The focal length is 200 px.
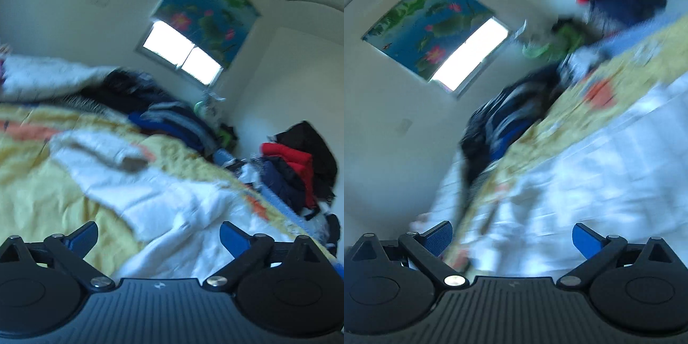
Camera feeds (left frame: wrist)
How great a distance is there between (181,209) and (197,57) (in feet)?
7.367

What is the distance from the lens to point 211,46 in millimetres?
1933

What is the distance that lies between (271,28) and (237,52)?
2.913ft

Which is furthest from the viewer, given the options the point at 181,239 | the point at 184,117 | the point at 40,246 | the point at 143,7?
the point at 143,7

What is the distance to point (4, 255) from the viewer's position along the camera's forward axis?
6.0 centimetres

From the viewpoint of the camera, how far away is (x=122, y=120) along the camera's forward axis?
2.116 feet

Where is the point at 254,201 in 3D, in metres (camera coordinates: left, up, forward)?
(-0.253, -0.088, 0.569)

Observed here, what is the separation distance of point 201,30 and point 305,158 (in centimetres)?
166.8

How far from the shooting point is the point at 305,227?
2.134 feet

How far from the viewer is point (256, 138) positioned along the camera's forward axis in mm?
2386

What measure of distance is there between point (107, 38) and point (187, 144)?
1497 millimetres

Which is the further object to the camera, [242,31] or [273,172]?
[242,31]

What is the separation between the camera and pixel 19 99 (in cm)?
38.9

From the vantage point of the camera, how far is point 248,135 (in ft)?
8.145

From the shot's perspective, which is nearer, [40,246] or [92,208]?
[40,246]

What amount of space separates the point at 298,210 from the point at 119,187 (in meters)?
1.626

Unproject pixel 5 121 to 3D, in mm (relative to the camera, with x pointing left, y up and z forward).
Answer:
(303, 95, 258)

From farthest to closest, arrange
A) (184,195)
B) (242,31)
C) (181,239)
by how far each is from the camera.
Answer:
(242,31) > (184,195) > (181,239)

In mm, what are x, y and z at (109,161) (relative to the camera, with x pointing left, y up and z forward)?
(84, 14, 258)

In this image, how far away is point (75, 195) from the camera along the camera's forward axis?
199 mm

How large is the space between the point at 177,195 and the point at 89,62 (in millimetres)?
1742

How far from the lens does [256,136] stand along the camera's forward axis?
2.391 meters

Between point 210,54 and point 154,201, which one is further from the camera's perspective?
point 210,54
